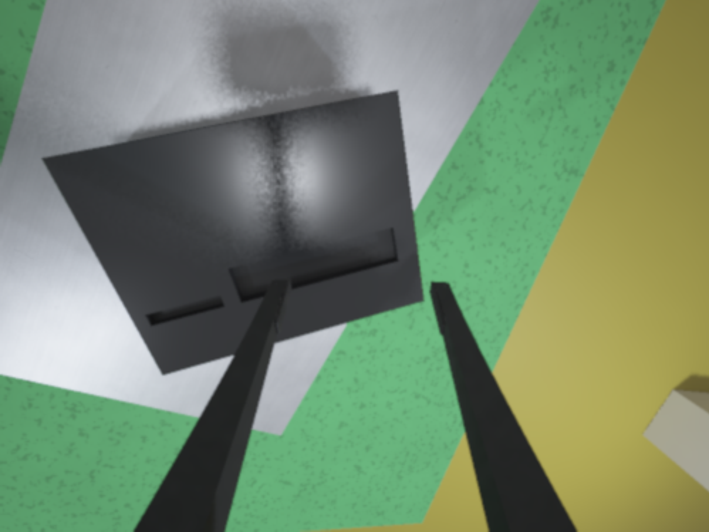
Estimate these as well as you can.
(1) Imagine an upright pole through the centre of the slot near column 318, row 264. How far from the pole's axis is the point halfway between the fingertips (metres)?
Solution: Approx. 0.019 meters.
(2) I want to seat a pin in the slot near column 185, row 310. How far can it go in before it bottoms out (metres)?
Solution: Approx. 0.005 meters.
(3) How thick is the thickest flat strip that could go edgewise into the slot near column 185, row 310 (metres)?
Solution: Approx. 0.007 meters.
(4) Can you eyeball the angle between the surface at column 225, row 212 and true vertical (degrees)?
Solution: Approx. 90 deg.
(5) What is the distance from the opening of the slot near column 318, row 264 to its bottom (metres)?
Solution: Approx. 0.007 meters.
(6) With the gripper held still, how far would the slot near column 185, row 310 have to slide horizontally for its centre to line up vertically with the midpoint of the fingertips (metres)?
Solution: Approx. 0.088 meters.
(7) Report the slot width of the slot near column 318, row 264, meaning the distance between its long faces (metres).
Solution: Approx. 0.020 meters.
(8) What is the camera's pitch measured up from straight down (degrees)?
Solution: Approx. 25 deg.
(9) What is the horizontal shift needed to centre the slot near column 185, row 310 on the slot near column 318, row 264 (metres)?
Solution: Approx. 0.071 meters.
